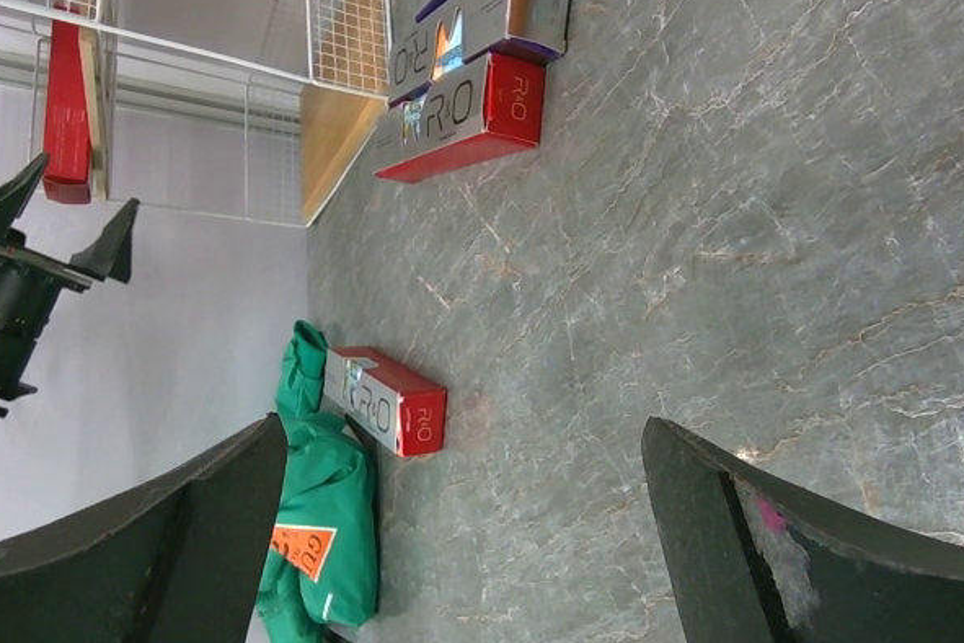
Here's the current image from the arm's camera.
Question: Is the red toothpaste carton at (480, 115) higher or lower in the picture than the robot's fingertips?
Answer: higher

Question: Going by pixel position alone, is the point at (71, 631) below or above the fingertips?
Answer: below

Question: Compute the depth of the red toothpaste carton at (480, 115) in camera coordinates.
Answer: 0.372 m

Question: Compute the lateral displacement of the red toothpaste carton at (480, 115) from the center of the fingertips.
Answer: 0.009 m to the right

